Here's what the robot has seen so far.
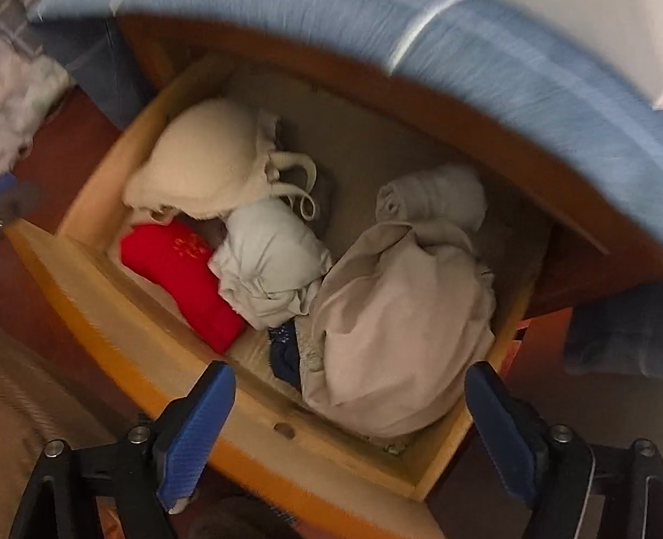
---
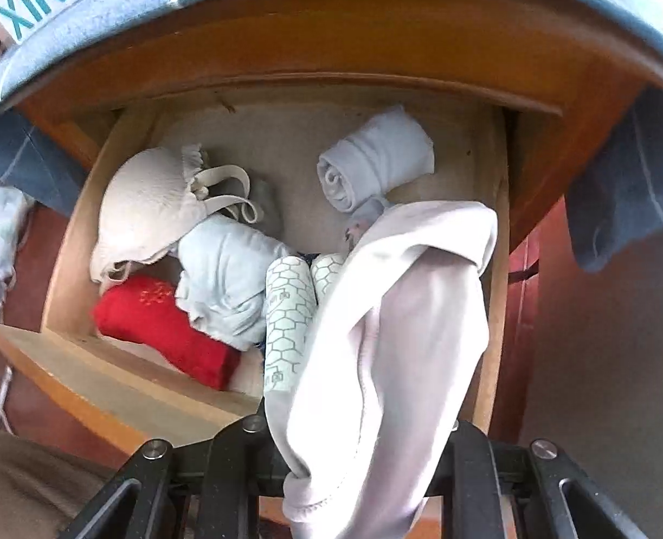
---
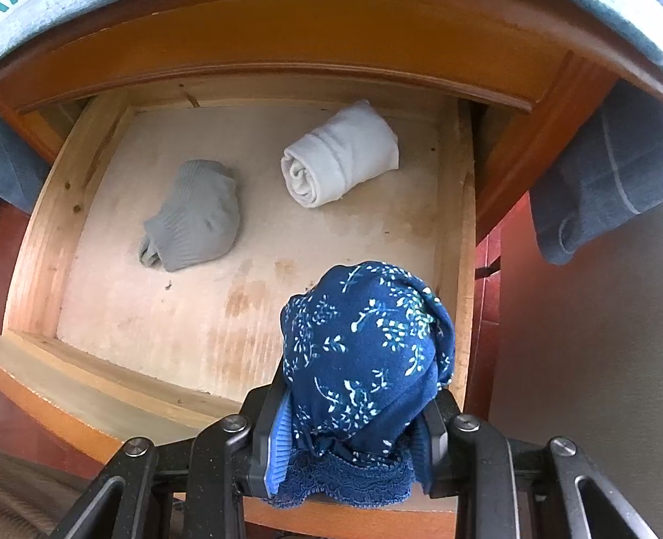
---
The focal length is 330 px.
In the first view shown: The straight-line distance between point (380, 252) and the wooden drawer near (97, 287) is 0.20 metres.
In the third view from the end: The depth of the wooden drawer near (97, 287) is 0.20 metres.
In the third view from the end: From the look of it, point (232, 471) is 0.12 metres from the camera.
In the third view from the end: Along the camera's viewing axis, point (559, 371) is 0.28 metres out.
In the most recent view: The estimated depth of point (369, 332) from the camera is 0.08 metres.
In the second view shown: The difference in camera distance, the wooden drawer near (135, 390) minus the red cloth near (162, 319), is -0.04 metres.
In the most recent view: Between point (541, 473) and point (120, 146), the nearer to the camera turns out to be point (541, 473).
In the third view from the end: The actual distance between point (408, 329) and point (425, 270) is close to 0.03 metres.
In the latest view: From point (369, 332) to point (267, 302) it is 0.18 metres.
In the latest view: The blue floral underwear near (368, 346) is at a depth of 0.08 metres.
